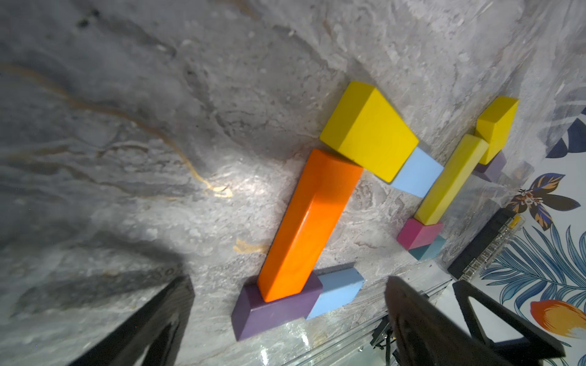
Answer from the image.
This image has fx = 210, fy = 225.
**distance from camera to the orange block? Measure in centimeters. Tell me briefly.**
Roughly 10.9 cm from the viewpoint.

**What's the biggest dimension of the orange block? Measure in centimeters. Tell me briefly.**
I'd put the orange block at 9.3 cm.

